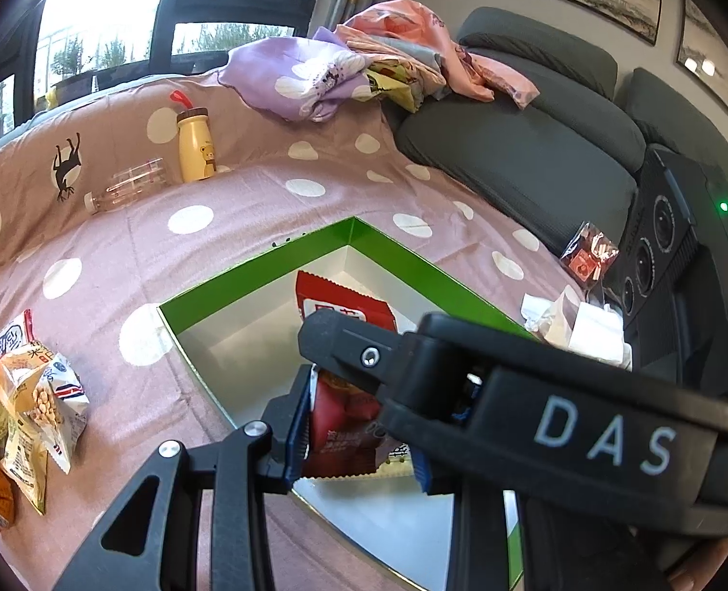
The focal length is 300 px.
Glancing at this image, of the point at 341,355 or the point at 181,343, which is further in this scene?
the point at 181,343

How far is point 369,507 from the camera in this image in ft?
0.527

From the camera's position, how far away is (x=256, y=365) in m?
0.223

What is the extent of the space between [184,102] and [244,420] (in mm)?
522

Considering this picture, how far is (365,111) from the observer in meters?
0.647

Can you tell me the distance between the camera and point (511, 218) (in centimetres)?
63.0

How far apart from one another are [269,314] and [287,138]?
458 millimetres

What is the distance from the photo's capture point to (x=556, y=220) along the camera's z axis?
1.836ft

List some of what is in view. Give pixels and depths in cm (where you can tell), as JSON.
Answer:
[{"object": "green box", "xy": [411, 259], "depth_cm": 25.9}, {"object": "yellow bottle", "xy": [196, 145], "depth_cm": 40.1}, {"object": "clear bottle", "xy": [127, 185]}, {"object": "pink spotted cloth", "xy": [266, 202], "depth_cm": 40.0}, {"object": "grey sofa", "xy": [530, 145], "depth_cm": 57.9}, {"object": "red wrapper", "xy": [589, 257], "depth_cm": 47.9}]

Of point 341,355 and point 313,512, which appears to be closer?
point 341,355

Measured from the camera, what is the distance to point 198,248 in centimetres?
30.3

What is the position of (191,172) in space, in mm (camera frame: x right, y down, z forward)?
(-298, -215, 414)

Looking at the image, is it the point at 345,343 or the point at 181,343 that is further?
the point at 181,343

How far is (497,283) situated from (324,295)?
0.357 metres

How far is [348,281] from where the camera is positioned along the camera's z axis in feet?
1.040

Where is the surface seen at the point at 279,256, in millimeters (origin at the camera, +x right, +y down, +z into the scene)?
(-68, -32, 232)

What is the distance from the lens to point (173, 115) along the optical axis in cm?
37.5

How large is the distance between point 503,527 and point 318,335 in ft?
0.249
